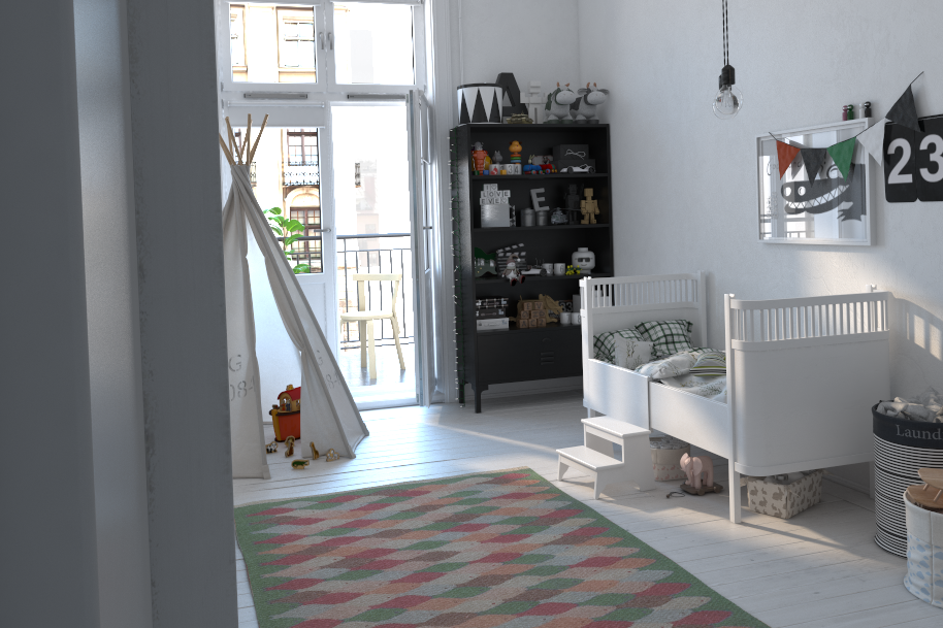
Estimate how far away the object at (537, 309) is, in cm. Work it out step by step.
Endpoints: (517, 311), (561, 311)
Physical span ~ 27.7 cm
Span in the image = 561 - 517 = 44 px
Focal length ~ 910 px
Distance from the camera = focal length * physical span / span in the image = 910 * 27.7 / 44 = 572.9 cm
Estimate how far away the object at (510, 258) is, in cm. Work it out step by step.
Endpoints: (518, 243), (518, 275)
Physical span ~ 19.5 cm
Span in the image = 275 - 243 = 32 px
Distance from the camera = focal length * physical span / span in the image = 910 * 19.5 / 32 = 554.5 cm
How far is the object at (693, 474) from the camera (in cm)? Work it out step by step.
Endpoints: (668, 492), (719, 492)
Physical span ~ 20.7 cm
Span in the image = 719 - 668 = 51 px
Distance from the camera = focal length * physical span / span in the image = 910 * 20.7 / 51 = 369.4 cm
